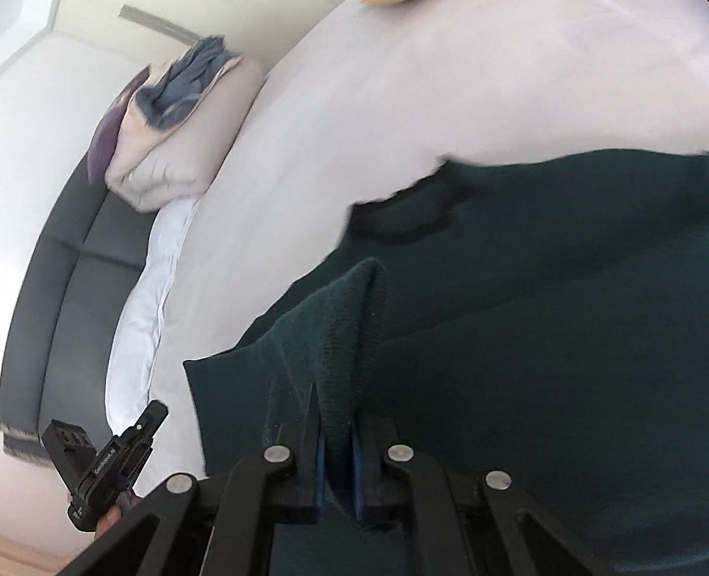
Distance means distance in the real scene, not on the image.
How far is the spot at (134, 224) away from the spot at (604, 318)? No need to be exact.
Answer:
Approximately 163 centimeters.
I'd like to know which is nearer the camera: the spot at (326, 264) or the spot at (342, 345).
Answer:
The spot at (342, 345).
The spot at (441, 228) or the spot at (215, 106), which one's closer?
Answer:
The spot at (441, 228).
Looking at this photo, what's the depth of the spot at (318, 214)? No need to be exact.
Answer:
Approximately 34 centimeters.
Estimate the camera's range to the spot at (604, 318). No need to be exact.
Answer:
Approximately 11 centimeters.
